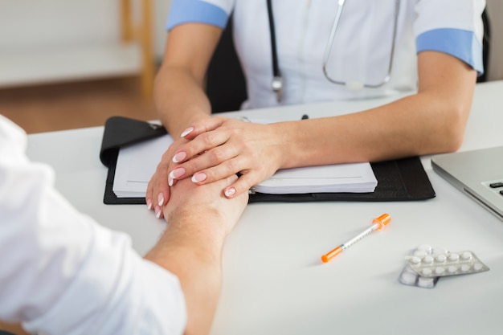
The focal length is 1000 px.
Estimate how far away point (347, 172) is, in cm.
134.0
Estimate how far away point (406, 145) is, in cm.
138.8
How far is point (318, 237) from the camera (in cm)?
121.1
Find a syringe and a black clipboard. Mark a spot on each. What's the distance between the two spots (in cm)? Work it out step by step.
Syringe: at (356, 238), depth ≈ 119.8 cm
Black clipboard: at (386, 172), depth ≈ 136.0 cm
Offset in the image plane ≈ 9.9 cm
Depth offset = 136.0 − 119.8 = 16.2 cm
Straight-line distance = √(offset in the image plane² + depth offset²) = √(9.9² + 16.2²) = 19.0 cm
